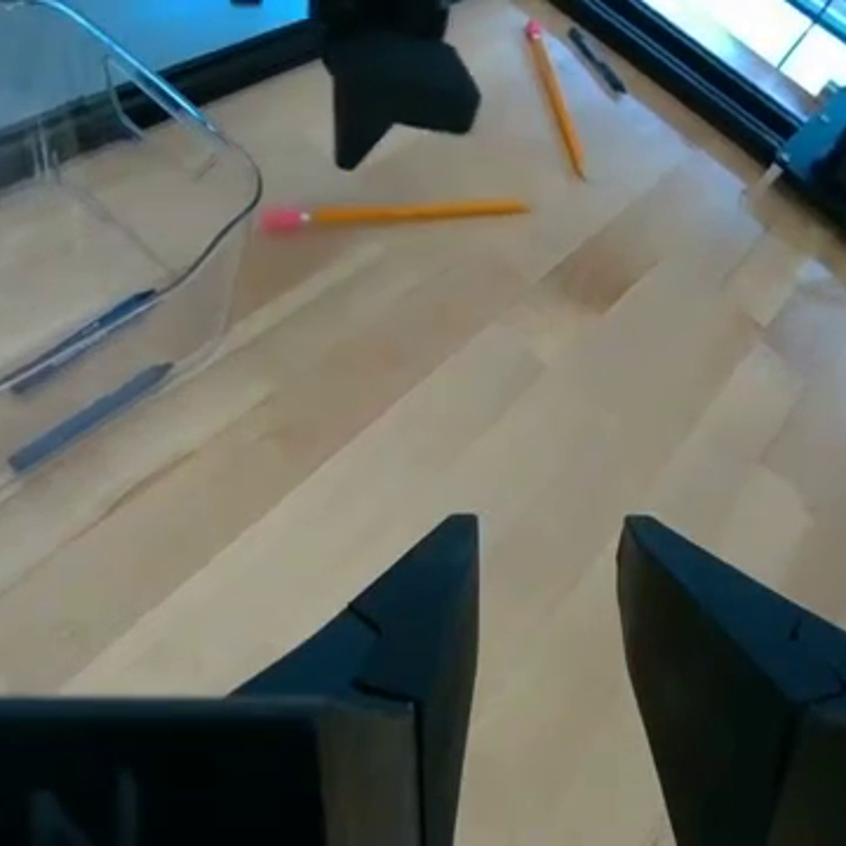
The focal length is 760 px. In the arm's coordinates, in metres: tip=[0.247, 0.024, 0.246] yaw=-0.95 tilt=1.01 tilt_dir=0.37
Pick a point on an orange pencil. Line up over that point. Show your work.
Orange pencil: pixel (412, 212)
Where the gripper would land: (276, 818)
Gap right in the image ≈ 0.032 m
Gap up in the image ≈ 0.367 m
Image right, in the arm's axes = (cos(yaw), sin(yaw)) = (cos(-0.95), sin(-0.95)) = (0.582, -0.813)
Image up, in the arm's axes = (-sin(yaw), cos(yaw)) = (0.813, 0.582)
Move = gap right × image right + gap up × image up = 0.032 × (0.582, -0.813) + 0.367 × (0.813, 0.582) = (0.317, 0.188) m
Goal = tip + move = (0.247, 0.024) + (0.317, 0.188) = (0.564, 0.212) m
Length of the move = √(0.317² + 0.188²) = 0.369 m
Already lined up (within 0.02 m)? 0.369 ≥ 0.02, so no
